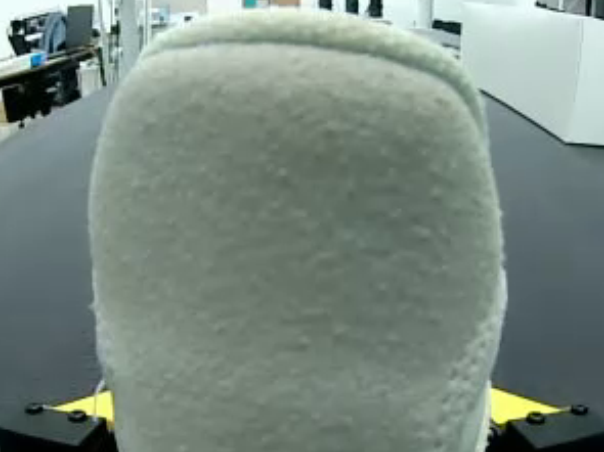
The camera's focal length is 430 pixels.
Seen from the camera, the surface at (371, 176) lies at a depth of 2 in.
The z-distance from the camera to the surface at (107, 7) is 75 in.
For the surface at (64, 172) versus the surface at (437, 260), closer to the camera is the surface at (437, 260).
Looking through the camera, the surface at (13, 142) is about 18 in away.
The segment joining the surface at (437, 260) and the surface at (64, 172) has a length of 15 in.
